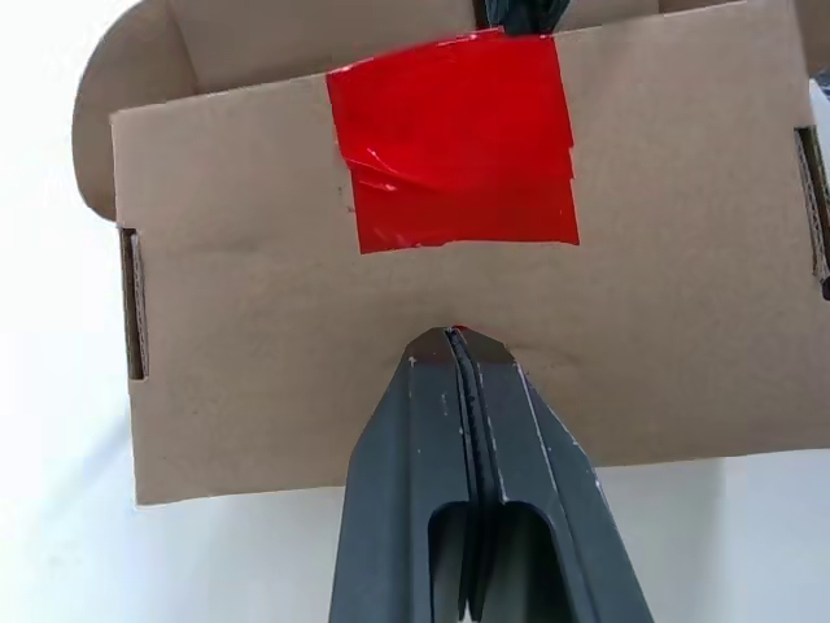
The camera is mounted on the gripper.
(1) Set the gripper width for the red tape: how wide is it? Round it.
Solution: 5 centimetres
